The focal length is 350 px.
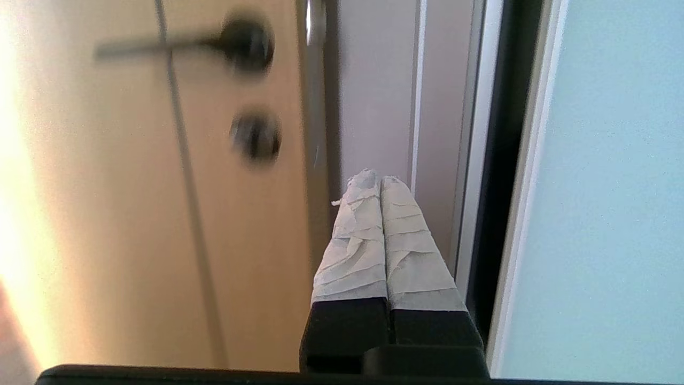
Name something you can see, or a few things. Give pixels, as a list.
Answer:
- sliding wardrobe door [614,187]

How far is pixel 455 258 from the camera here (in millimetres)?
412

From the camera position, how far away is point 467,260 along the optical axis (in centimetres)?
41.3
